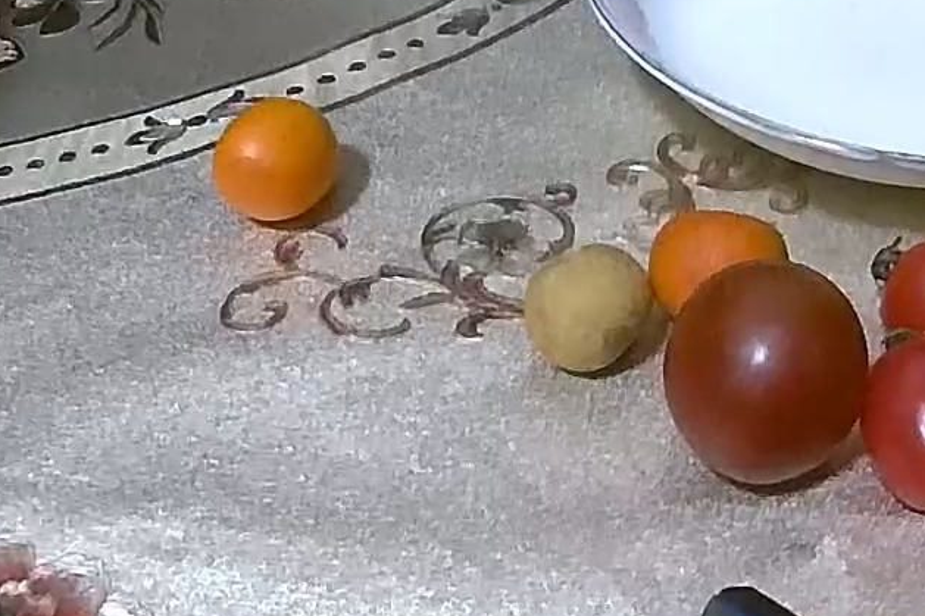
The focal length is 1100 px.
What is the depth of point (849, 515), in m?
0.20
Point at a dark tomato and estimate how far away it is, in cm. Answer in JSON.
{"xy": [766, 357], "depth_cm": 19.1}
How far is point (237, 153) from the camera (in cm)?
27.3
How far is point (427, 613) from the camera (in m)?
0.20
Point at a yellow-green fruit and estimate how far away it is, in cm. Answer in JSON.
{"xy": [586, 305], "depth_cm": 22.7}
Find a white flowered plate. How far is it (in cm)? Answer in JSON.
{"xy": [913, 19], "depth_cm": 29.8}
